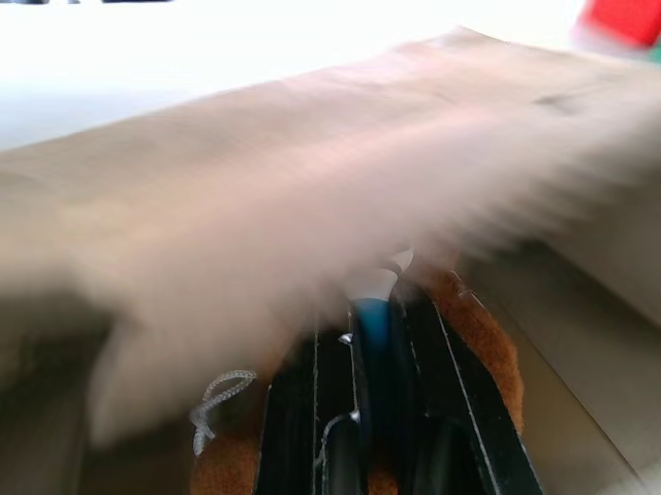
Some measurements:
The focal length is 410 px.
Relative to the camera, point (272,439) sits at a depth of 5.9 cm.
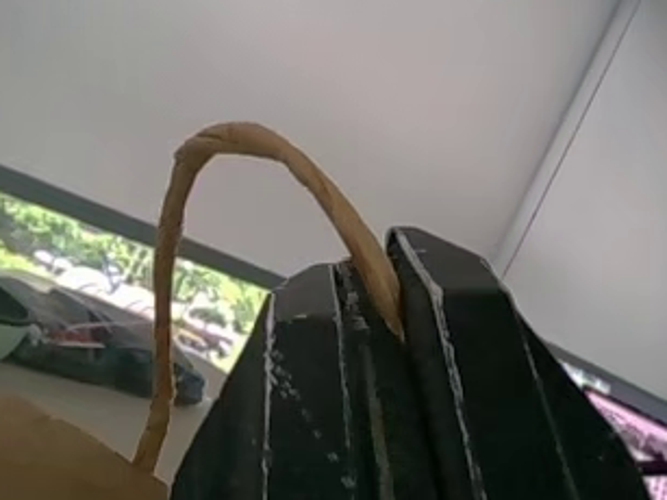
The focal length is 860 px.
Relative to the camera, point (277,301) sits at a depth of 8.0 cm.
